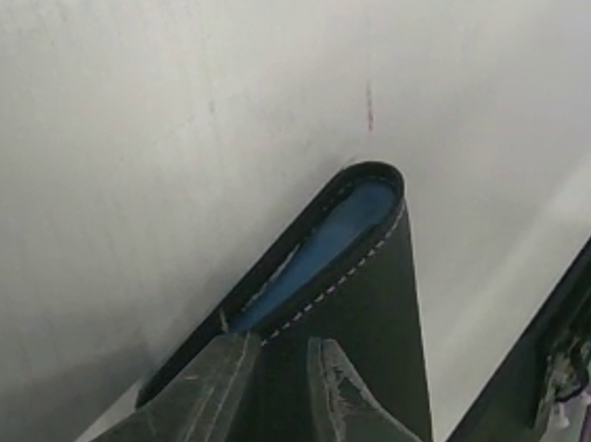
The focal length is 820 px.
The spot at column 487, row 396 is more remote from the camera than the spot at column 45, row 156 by 25.5 centimeters.
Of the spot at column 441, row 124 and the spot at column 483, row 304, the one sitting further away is the spot at column 483, row 304.
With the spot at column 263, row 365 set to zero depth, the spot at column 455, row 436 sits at 19.9 centimeters.
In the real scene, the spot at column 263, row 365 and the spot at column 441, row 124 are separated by 9.7 centimeters, point to point.
